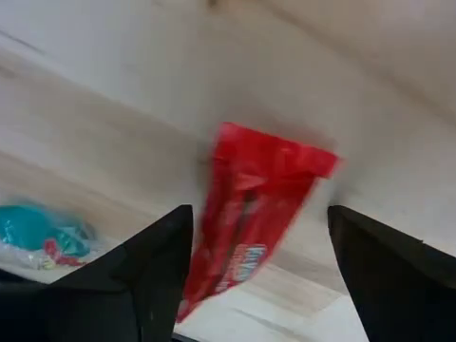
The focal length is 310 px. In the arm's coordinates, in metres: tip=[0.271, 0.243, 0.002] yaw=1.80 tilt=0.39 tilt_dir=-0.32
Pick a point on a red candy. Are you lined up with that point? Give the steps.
Red candy: at (252, 214)
Spot straight below the gripper: (270, 221)
Offset right in the picture ≈ -0.006 m
Offset up in the picture ≈ 0.006 m
Picture right, in the arm's axes = (cos(yaw), sin(yaw)) = (cos(1.80), sin(1.80)) = (-0.227, 0.974)
Picture up, in the arm's axes = (-sin(yaw), cos(yaw)) = (-0.974, -0.227)
Move = offset right * picture right + offset up * picture up = -0.006 * (-0.227, 0.974) + 0.006 * (-0.974, -0.227) = (-0.004, -0.007) m
New position = tip + move = (0.271, 0.243) + (-0.004, -0.007) = (0.267, 0.236) m
Length of the move = sqrt((-0.004)^2 + (-0.007)^2) = 0.008 m
Lined up (within 0.02 m)? 0.008 < 0.02, so yes
